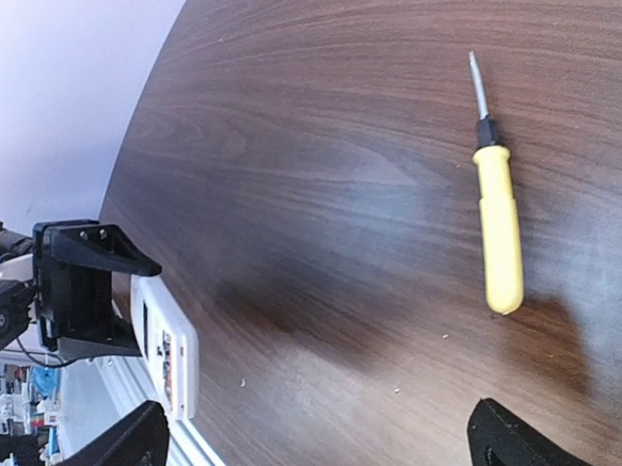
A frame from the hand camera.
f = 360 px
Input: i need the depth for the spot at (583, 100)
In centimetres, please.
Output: Roughly 14.7 centimetres.
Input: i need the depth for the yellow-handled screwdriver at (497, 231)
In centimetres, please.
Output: Roughly 15.6 centimetres.
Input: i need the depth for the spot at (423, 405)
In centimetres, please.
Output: Roughly 17.7 centimetres.
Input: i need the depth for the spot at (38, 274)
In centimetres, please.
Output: Roughly 21.2 centimetres.
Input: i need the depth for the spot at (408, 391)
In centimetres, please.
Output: Roughly 18.4 centimetres.
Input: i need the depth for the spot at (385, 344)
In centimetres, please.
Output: Roughly 20.1 centimetres.
